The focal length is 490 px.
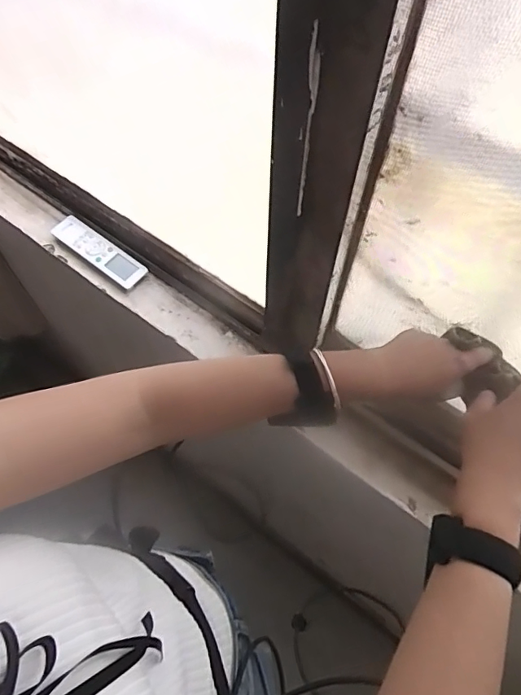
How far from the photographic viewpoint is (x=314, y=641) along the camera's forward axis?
67.7 cm

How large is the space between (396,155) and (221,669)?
0.489 m

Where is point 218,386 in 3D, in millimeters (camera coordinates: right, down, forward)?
(-35, 33, 407)

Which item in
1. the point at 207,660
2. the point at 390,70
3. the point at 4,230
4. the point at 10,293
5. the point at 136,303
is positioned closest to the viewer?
the point at 390,70

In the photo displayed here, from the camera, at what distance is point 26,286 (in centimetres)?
108.8

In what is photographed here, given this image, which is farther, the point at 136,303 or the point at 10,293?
the point at 10,293

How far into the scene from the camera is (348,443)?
68.7 centimetres

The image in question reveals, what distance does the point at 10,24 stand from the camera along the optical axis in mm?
637

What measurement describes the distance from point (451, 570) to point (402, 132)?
1.122 ft

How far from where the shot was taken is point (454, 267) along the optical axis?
440mm

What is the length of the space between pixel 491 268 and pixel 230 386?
0.248m

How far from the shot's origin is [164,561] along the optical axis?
0.486 metres

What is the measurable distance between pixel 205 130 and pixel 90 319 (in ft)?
1.910

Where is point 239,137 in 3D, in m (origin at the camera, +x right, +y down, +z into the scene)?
(-0.036, -0.367, 0.851)

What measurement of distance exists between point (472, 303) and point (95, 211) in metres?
0.622

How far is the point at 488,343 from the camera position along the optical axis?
0.478m

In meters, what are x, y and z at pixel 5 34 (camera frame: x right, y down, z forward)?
(-0.348, -0.427, 0.664)

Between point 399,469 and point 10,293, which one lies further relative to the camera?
point 10,293

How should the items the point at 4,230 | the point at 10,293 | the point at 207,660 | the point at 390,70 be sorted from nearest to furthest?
the point at 390,70 → the point at 207,660 → the point at 4,230 → the point at 10,293

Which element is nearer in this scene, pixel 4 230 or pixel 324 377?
pixel 324 377

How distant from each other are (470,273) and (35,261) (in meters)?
0.890

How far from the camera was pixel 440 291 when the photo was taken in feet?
1.500

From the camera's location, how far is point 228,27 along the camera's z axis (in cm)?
65.6
